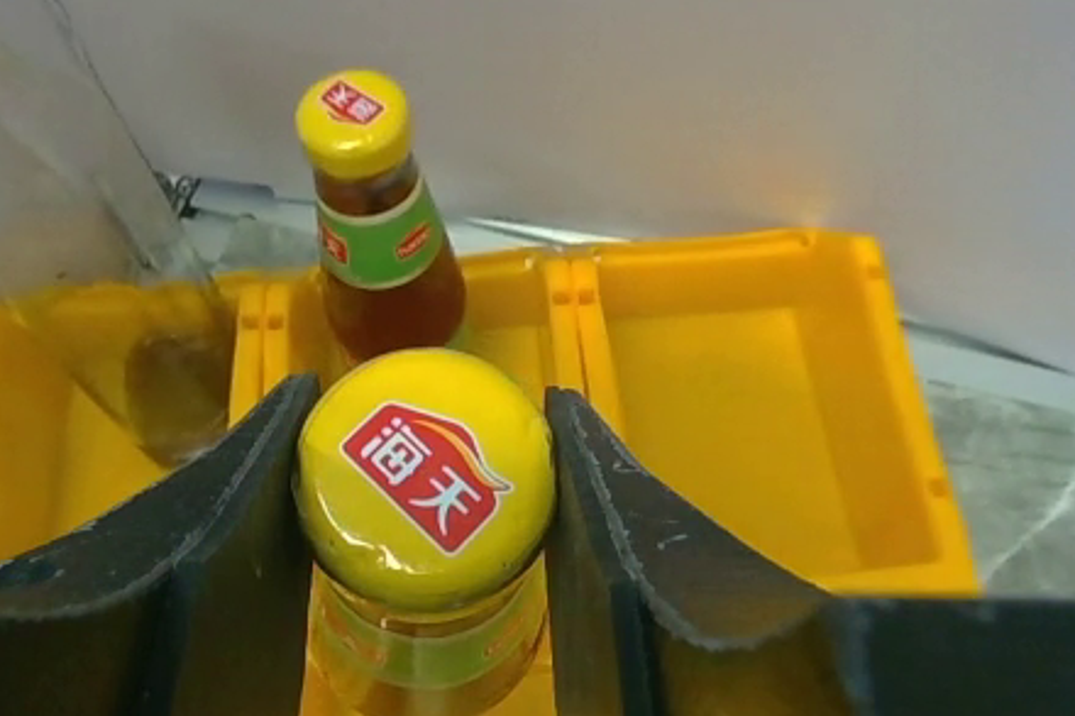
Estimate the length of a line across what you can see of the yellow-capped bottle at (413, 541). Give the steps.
True size ≈ 2.8 cm
Opposite edges: (311, 541), (541, 541)
Apparent size = 541 - 311 = 230 px
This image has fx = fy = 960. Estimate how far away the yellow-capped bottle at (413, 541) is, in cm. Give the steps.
Distance from the camera = focal length × true size / apparent size = 960 × 2.8 / 230 = 11.7 cm
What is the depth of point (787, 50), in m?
0.34
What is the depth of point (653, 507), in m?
0.10
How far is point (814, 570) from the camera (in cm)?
38.9
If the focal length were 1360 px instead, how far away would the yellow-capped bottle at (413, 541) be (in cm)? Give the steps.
Distance from the camera = focal length × true size / apparent size = 1360 × 2.8 / 230 = 16.6 cm
